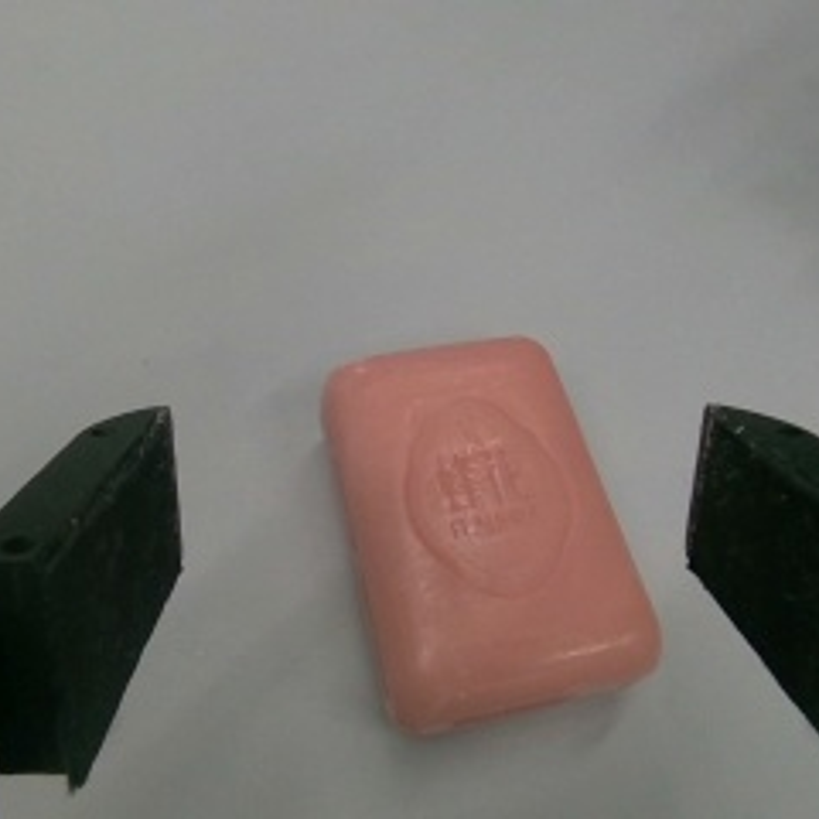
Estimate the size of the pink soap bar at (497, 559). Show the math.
Physical span ≈ 7.4 cm
Edge pixels: (445, 346), (533, 704)
Span in the image = √((533 − 445)² + (704 − 346)²) = 369 px
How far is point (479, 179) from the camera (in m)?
0.231
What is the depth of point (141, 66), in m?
0.250
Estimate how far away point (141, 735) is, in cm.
14.7
